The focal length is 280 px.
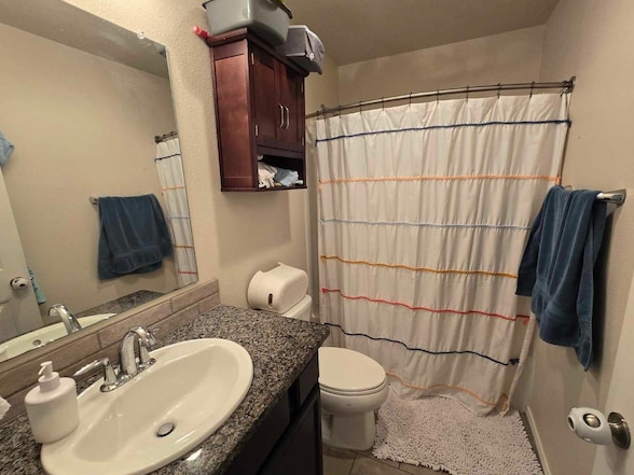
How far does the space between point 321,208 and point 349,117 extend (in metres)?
0.61

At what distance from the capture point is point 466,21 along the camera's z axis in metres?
1.74

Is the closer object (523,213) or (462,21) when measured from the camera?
(523,213)

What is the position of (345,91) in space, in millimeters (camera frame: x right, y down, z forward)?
(248, -1239, 2383)

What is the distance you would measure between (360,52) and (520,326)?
2.17 metres

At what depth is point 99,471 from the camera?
0.53m

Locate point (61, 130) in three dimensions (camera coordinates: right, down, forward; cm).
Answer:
(-71, -29, 80)

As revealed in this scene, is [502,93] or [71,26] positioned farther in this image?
[502,93]

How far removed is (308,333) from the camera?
3.31ft

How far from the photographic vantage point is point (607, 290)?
894 mm

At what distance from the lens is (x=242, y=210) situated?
4.69ft

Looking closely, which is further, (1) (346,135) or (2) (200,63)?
(1) (346,135)

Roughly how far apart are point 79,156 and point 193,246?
0.47 m

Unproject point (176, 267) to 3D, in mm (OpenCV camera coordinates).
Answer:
(-563, 123, 1133)

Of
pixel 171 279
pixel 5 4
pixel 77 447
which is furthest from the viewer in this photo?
pixel 171 279

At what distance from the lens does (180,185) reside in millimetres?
1125

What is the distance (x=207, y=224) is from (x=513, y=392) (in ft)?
6.65

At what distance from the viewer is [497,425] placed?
1.58 meters

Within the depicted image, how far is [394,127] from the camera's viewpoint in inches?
64.5

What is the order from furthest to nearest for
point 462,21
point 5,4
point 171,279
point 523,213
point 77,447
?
point 462,21, point 523,213, point 171,279, point 5,4, point 77,447

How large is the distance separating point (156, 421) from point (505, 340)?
1741mm

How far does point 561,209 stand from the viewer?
1.09 metres

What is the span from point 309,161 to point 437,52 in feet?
4.05
